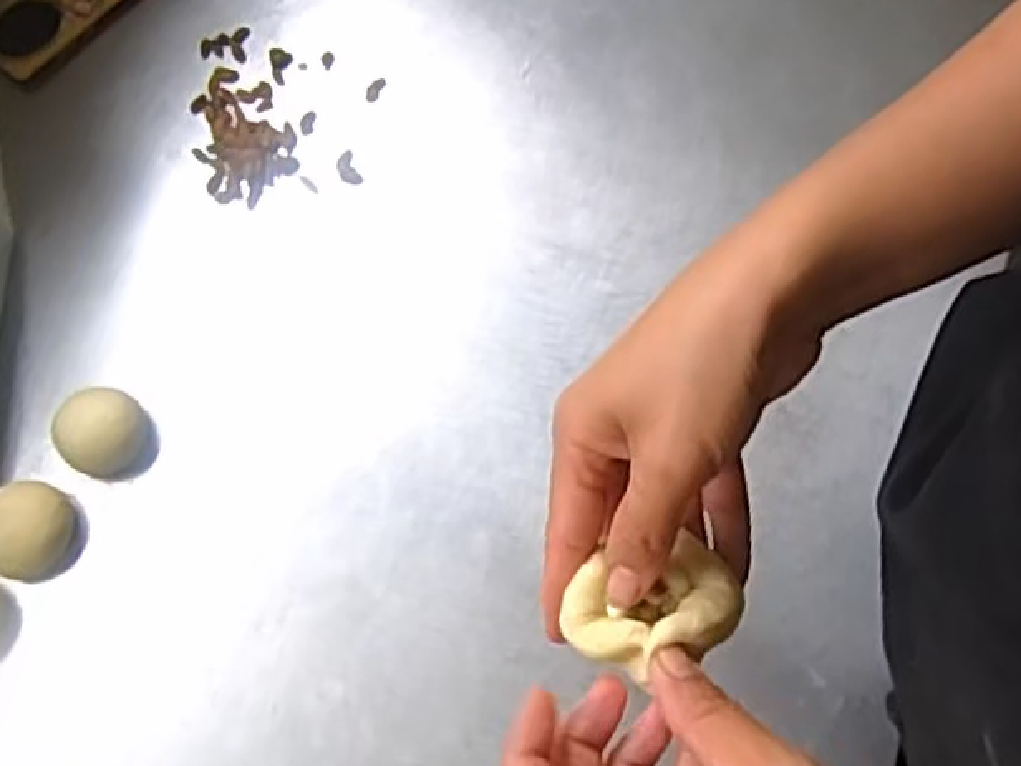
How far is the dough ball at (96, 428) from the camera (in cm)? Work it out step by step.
Endpoints: (49, 435), (154, 435)
True size ≈ 6.6 cm
Size in the image = 154 − 49 = 105 px
Focal length ≈ 1050 px
Distance = focal length × true size ÷ size in the image = 1050 × 6.6 ÷ 105 = 66.0 cm
